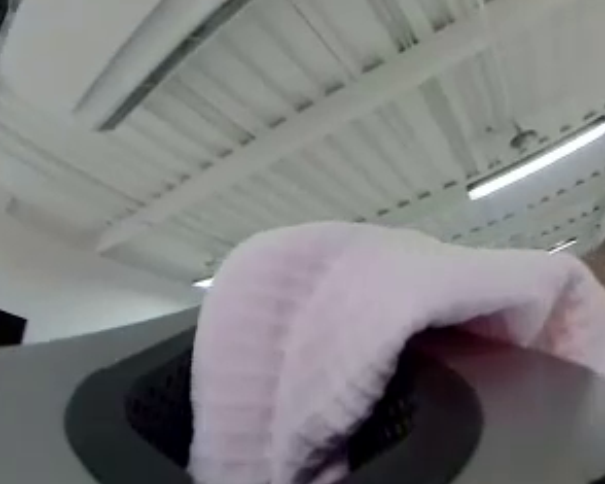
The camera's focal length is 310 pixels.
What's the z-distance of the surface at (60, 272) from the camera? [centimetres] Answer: 320.4
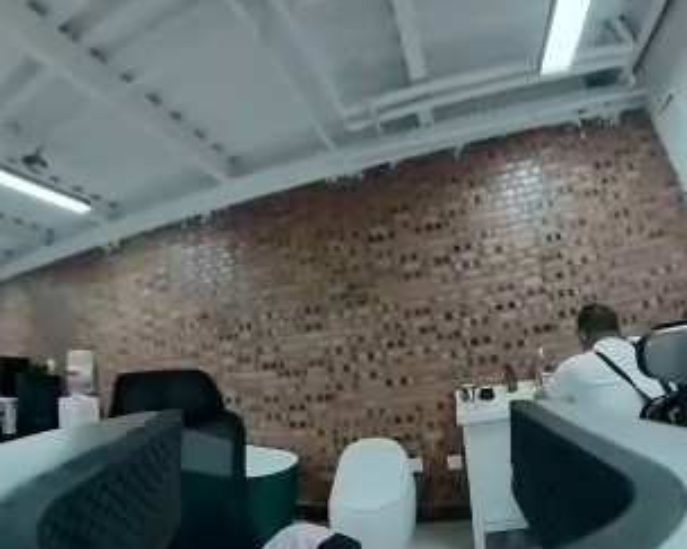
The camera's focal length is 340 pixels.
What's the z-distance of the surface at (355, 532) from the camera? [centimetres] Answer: 144.2
